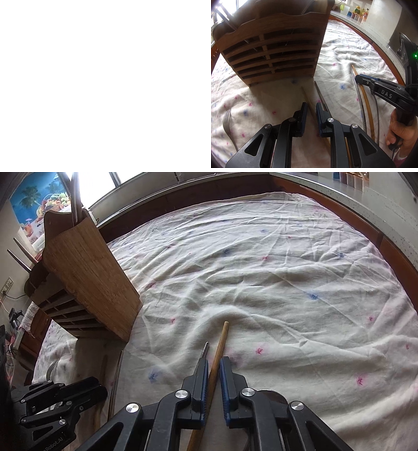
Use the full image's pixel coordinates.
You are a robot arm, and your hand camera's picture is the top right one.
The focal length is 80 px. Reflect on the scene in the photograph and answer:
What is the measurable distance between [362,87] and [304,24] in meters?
0.17

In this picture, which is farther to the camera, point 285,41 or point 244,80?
point 244,80

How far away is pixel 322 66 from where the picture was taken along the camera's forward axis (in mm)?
174

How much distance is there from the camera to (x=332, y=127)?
67 millimetres

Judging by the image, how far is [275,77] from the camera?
0.13 metres

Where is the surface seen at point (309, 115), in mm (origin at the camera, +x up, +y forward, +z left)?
(-48, 119, 1)

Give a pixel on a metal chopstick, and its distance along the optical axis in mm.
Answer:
(320,93), 140 mm

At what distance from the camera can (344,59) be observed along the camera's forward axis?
0.649 ft

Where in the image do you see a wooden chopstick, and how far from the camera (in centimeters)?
(307,98), 13.3 centimeters

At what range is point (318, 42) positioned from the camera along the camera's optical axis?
0.300ft

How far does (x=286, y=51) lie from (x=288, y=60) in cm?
1.9

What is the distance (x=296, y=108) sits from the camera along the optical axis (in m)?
0.12

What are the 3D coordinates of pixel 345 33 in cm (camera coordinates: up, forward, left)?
(26.4, 31.9, -18.1)

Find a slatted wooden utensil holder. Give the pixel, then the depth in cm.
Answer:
(273,51), 8.6 cm

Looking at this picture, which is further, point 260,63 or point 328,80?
point 328,80

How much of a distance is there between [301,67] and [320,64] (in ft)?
0.20

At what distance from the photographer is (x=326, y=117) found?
0.09 m

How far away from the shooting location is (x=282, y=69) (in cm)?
12.3

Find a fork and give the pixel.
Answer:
[227,124]

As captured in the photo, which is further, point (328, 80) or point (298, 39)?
point (328, 80)

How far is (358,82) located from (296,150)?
18.0 cm
